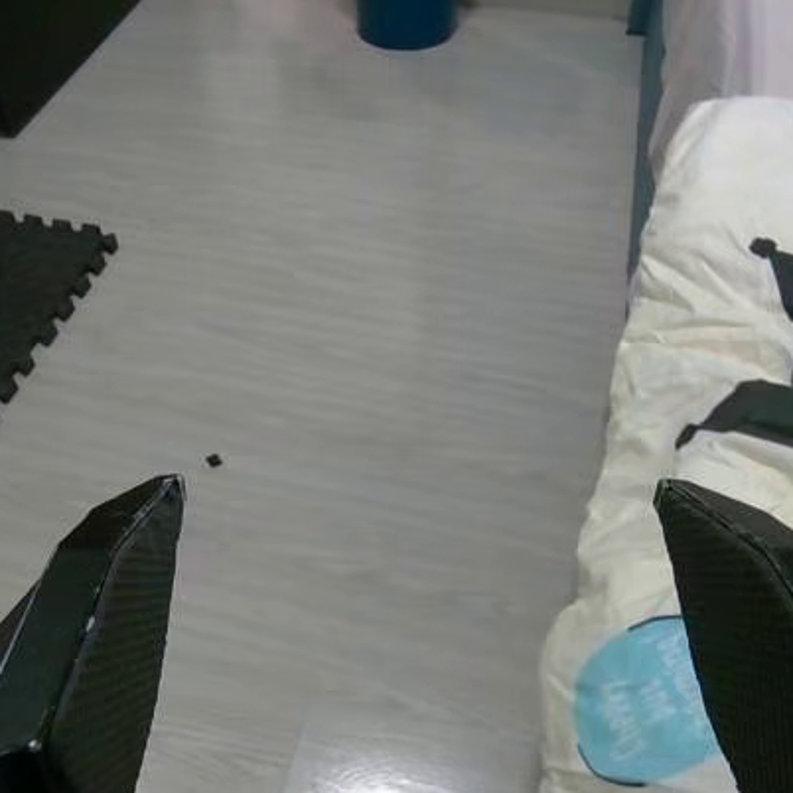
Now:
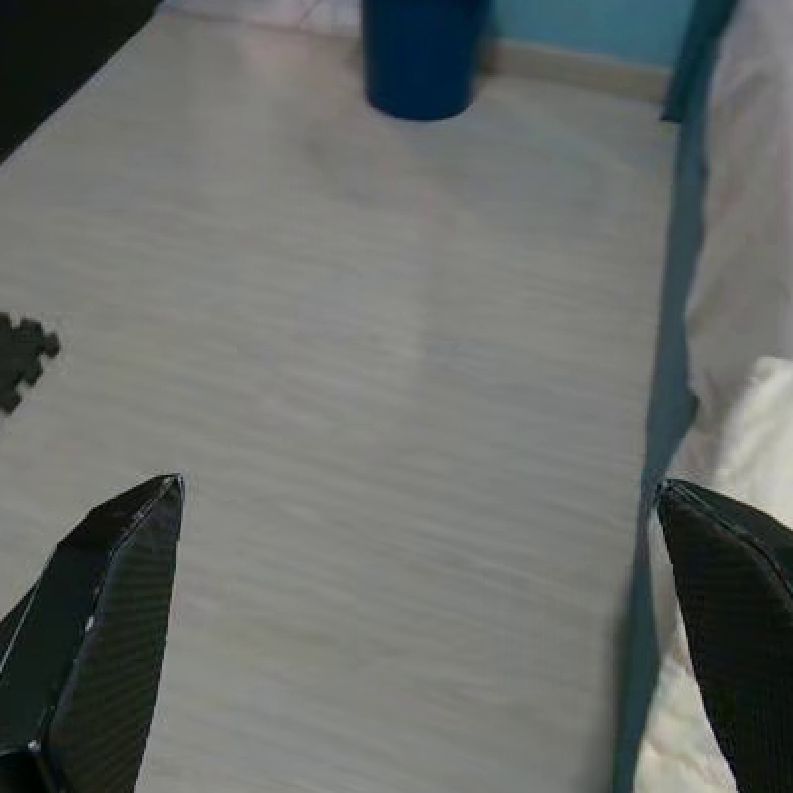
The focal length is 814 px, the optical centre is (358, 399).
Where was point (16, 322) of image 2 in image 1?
[78, 227]
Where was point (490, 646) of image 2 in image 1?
[493, 429]
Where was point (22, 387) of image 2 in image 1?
[90, 276]
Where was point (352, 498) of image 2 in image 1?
[374, 334]
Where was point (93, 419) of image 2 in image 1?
[155, 292]
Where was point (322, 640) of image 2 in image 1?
[361, 432]
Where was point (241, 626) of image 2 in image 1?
[295, 426]
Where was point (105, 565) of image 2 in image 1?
on the gripper
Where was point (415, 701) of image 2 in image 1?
[437, 469]
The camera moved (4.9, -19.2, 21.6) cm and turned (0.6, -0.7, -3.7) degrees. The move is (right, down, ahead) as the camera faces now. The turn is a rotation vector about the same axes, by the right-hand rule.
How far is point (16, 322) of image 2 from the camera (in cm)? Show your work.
In image 1: (78, 227)
Lens distortion: small
Corrected for the turn = (78, 227) rotated by (-0.6, 0.7, 3.7) degrees = (101, 219)
Disparity in y = 219 − 322 = -103 px
Pixels from centre = 219 − 399 = -180 px
Depth = (focal length × move down − pixels from centre × move ahead) / disparity = (814 × (-19.2) − (-180) × 21.6) / (-103) = (-15628.8 − (-3888)) / (-103) = -11740.8 / (-103) = 114.0 cm
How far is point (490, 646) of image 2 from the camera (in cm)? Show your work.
In image 1: (493, 429)
Lens distortion: small
Corrected for the turn = (493, 429) rotated by (-0.6, 0.7, 3.7) degrees = (501, 447)
Disparity in y = 447 − 646 = -199 px
Pixels from centre = 447 − 399 = 48 px
Depth = (focal length × move down − pixels from centre × move ahead) / disparity = (814 × (-19.2) − 48 × 21.6) / (-199) = (-15628.8 − 1036.8) / (-199) = -16665.6 / (-199) = 83.7 cm
